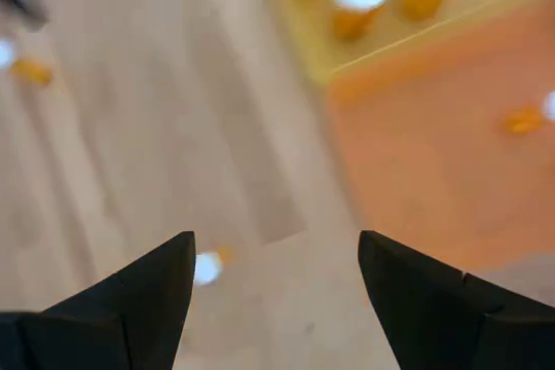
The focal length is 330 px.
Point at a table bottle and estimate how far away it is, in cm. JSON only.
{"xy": [207, 268], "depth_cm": 28.6}
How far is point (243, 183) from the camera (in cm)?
34.6
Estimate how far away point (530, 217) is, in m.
0.303
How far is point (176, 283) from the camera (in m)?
0.084
